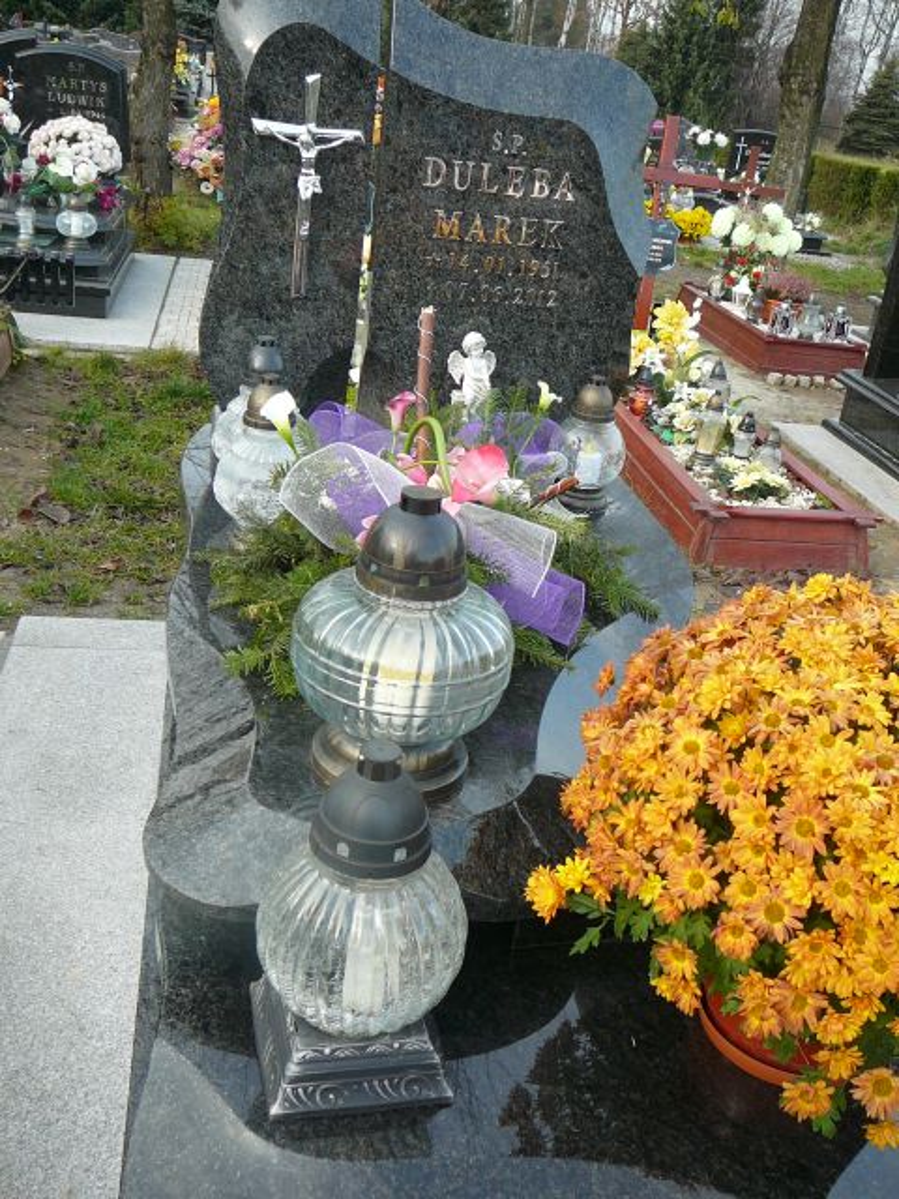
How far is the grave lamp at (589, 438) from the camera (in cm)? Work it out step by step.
Edges: (595, 376), (592, 518)
Actual span ≈ 28.4 cm
Span in the image = sqrt((595 - 592)^2 + (518 - 376)^2) = 142 px
Focal length ≈ 1210 px
Depth = focal length * actual span / span in the image = 1210 * 28.4 / 142 = 242.0 cm
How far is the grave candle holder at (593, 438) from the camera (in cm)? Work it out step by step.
Edges: (595, 377), (593, 518)
Actual span ≈ 28.4 cm
Span in the image = sqrt((595 - 593)^2 + (518 - 377)^2) = 141 px
Depth = focal length * actual span / span in the image = 1210 * 28.4 / 141 = 243.7 cm
